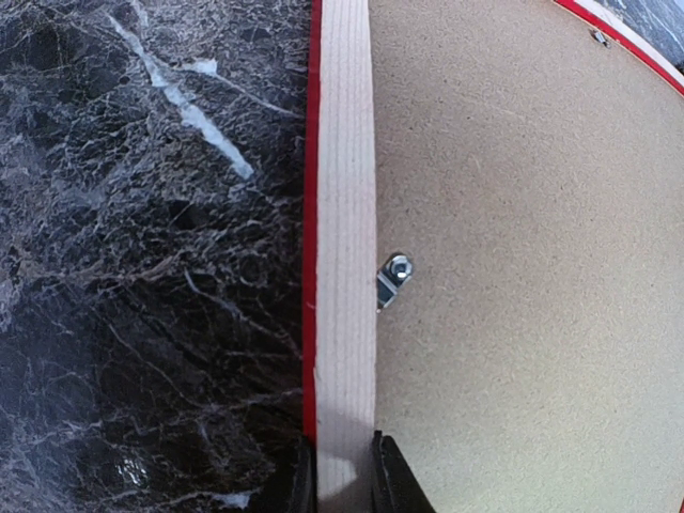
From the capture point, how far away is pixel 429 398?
10.4 centimetres

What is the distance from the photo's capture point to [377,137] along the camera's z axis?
11.0cm

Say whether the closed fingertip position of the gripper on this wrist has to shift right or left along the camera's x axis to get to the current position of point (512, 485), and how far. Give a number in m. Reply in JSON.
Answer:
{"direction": "right", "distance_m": 0.066}

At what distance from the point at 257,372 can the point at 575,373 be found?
0.399ft

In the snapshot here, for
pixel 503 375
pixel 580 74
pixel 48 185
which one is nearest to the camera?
pixel 48 185

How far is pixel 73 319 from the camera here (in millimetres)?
88

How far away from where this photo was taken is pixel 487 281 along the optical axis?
0.371ft

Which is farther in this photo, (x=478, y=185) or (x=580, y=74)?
(x=580, y=74)

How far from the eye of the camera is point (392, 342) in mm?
104

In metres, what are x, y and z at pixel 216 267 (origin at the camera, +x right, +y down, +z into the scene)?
(-0.033, 0.003, 0.101)

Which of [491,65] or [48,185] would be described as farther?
[491,65]

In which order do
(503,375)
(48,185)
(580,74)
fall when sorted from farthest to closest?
(580,74), (503,375), (48,185)

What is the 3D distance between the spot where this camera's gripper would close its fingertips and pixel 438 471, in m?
0.037

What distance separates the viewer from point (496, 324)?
11.2cm

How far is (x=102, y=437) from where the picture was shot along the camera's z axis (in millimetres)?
87

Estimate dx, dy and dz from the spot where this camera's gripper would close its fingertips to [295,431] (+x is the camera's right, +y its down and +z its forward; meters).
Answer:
(-0.014, -0.001, 0.011)

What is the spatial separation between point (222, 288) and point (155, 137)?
5.1cm

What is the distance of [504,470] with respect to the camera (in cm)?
10.9

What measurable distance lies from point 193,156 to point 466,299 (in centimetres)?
9.5

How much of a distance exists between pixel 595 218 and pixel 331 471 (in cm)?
14.3

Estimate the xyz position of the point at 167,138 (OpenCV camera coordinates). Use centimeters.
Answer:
(-5.0, -3.6, 10.0)

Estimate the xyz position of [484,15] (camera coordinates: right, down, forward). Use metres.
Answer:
(0.067, -0.106, 0.127)

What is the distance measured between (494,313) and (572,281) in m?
0.043

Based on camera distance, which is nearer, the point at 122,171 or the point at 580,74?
the point at 122,171

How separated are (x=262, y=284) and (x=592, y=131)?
0.161m

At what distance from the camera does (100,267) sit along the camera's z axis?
92 millimetres

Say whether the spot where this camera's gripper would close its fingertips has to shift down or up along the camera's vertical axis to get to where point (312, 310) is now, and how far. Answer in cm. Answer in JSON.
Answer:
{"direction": "up", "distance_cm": 4.1}
